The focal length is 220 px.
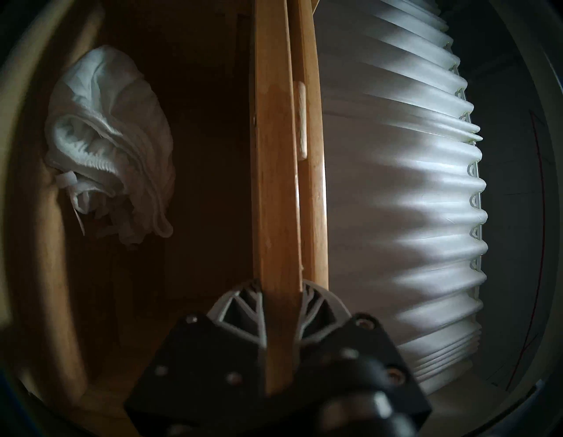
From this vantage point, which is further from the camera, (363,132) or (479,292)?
(479,292)

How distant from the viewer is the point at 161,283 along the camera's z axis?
14.24 inches

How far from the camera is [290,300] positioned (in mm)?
102

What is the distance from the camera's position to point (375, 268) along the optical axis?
1.165m

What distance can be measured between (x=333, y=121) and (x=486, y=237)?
1539 millimetres

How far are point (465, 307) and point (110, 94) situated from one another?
2.106 m

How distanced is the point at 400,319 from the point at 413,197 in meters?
0.760

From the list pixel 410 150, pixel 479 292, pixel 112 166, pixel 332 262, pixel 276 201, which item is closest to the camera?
pixel 276 201

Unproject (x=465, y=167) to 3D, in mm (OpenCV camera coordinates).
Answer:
(1421, -372, 1412)

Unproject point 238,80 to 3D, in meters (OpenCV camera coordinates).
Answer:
(-0.066, -0.223, 0.332)

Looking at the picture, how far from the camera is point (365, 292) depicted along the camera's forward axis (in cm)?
115.1

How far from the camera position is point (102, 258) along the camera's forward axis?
192 mm

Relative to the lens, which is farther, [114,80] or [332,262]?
[332,262]

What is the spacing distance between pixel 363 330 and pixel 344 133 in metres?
1.184

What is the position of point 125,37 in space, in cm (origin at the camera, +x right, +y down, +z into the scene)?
(-17.8, -20.8, 19.1)

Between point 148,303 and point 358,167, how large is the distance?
1.119 meters

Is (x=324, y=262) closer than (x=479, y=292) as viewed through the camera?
Yes

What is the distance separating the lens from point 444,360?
1285mm

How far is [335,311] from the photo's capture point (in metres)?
0.082

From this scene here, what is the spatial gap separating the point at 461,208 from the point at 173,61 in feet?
5.944

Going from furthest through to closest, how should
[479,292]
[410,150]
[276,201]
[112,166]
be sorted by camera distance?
[479,292], [410,150], [112,166], [276,201]

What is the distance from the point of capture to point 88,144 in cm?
13.9

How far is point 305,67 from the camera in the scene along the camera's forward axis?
15.8 cm
